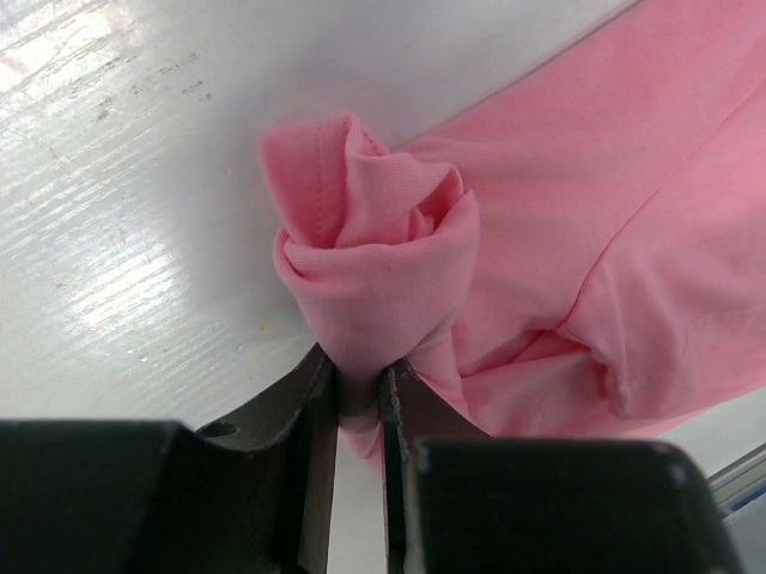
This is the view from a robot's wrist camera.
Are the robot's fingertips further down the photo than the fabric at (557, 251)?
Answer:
Yes.
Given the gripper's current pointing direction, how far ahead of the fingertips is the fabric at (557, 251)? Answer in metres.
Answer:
About 0.03 m.
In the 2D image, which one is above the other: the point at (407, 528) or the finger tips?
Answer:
The finger tips.
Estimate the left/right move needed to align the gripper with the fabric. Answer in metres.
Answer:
0.07 m right.
